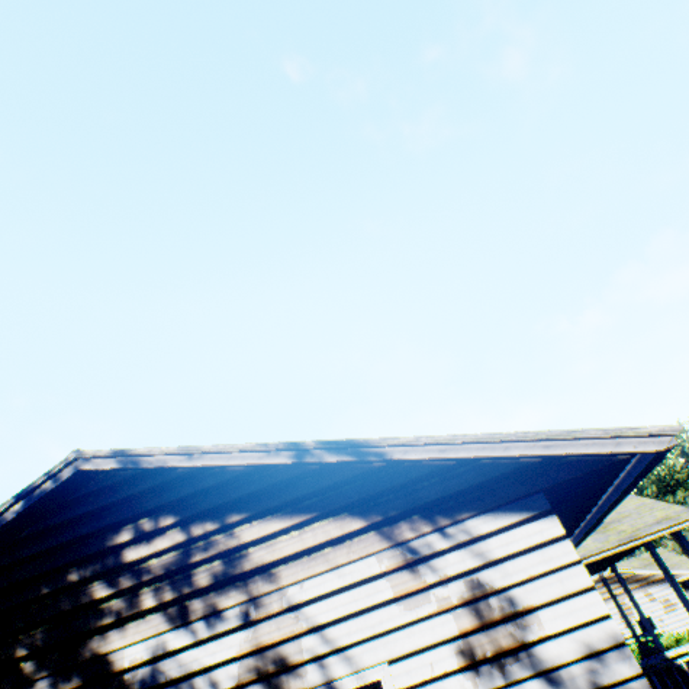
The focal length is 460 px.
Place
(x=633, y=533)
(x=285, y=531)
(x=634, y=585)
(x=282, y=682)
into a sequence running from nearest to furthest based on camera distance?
1. (x=282, y=682)
2. (x=285, y=531)
3. (x=633, y=533)
4. (x=634, y=585)

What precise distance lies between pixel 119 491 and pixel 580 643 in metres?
5.51

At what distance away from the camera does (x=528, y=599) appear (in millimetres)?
4461

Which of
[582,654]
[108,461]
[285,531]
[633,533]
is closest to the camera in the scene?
[582,654]

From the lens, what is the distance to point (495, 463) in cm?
520

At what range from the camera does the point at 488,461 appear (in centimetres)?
522

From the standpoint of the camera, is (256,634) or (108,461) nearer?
(256,634)

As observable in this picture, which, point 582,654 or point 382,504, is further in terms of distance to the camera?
point 382,504

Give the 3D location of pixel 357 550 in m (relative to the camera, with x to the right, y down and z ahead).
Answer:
(0.14, 2.29, 5.06)

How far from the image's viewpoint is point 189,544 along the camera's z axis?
18.2ft

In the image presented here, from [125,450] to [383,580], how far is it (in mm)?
3437

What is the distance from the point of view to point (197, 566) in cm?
538

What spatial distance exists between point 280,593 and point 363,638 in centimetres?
98

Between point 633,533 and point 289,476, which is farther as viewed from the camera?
point 633,533

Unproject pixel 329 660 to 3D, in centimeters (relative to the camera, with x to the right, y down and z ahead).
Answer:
(-14, 315, 458)

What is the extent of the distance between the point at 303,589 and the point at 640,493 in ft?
166

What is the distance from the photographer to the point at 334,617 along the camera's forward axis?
4772mm

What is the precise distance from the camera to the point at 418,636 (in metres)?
4.51

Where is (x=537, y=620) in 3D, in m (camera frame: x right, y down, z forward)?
(1.79, 2.61, 4.36)

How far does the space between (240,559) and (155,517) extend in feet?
4.32

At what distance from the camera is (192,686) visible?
475cm

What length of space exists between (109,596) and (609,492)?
6236 millimetres

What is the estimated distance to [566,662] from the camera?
163 inches
